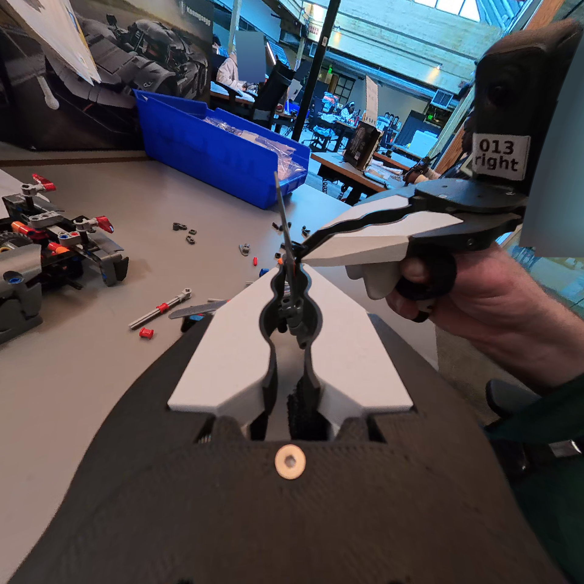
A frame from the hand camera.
Q: Is the gap between the camera and the spot at (536, 476) smaller than 31 centimeters? (yes/no)
A: Yes.
Q: Between the spot at (384, 279) and the spot at (460, 300), how far is it? No need to be exact.
A: 7 centimeters.
Q: What's the range from the camera to the spot at (180, 248)? No need to be exact.
A: 30 centimeters.
